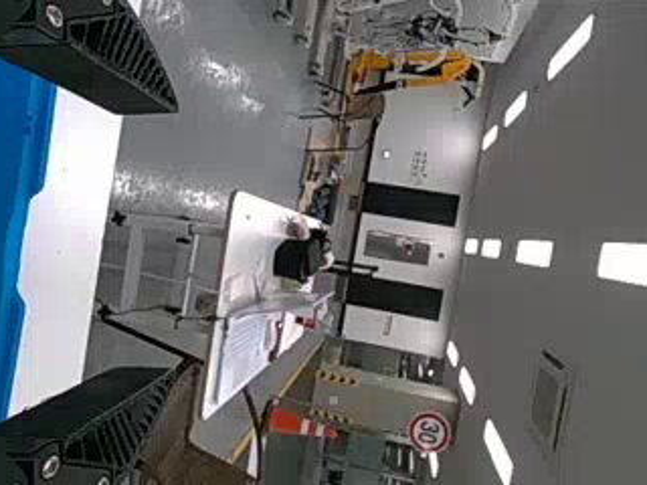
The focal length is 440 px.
(1) Can you see whether the surface at x=544, y=423 or the surface at x=633, y=55 is farther from the camera?
Solution: The surface at x=544, y=423 is more distant.
(2) How much distance lies between the surface at x=201, y=203 and the surface at x=565, y=405, point to point?
Solution: My estimate is 10.7 feet.
(3) Which one's further back, the surface at x=310, y=243 or the surface at x=239, y=45?
Solution: The surface at x=239, y=45 is the farther one.
(4) Is the surface at x=565, y=405 further back in the scene than the surface at x=201, y=203? Reply YES or NO.
Solution: YES
(5) The surface at x=437, y=376 is how far from the camera?
Solution: About 30.5 feet.
